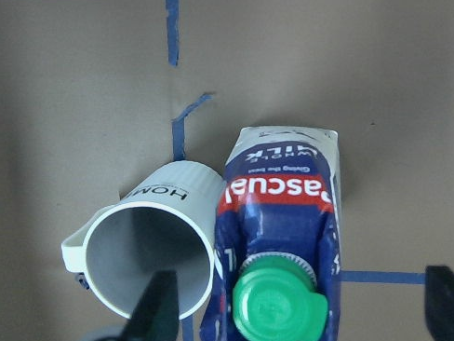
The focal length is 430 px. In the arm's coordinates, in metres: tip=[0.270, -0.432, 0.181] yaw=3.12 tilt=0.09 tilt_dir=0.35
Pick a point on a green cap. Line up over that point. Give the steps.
Green cap: pixel (278, 310)
Going straight down, the gripper lands at: (298, 279)
Offset right in the picture ≈ -0.007 m
Offset up in the picture ≈ -0.006 m
Picture right, in the arm's axes = (cos(yaw), sin(yaw)) = (cos(3.12), sin(3.12)) = (-1.000, 0.022)
Picture up, in the arm's axes = (-sin(yaw), cos(yaw)) = (-0.022, -1.000)
Move = offset right × picture right + offset up × picture up = -0.007 × (-1.000, 0.022) + (-0.006) × (-0.022, -1.000) = (0.007, 0.006) m
New position = tip + move = (0.270, -0.432) + (0.007, 0.006) = (0.277, -0.426) m
Length of the move = √(0.007² + 0.006²) = 0.009 m
Lined up to begin with (within 0.02 m)? 0.009 < 0.02, so yes
